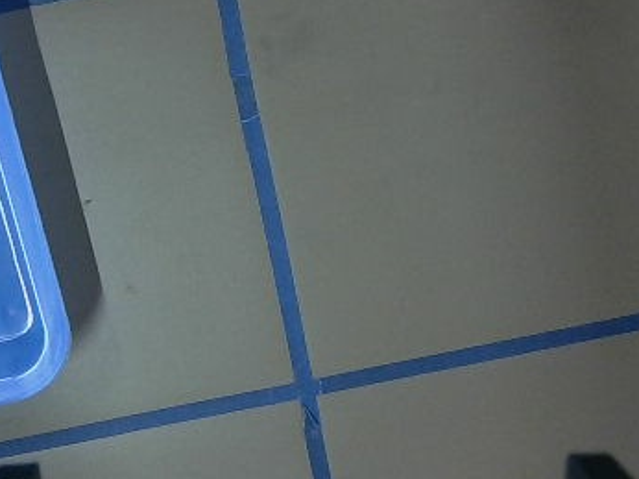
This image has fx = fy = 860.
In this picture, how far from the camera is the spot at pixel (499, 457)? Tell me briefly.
The spot at pixel (499, 457) sits about 51.6cm away.

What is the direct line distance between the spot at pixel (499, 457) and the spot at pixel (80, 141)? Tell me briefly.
29.6cm or so.

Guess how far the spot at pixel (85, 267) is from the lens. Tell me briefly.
It's about 45.7cm away.

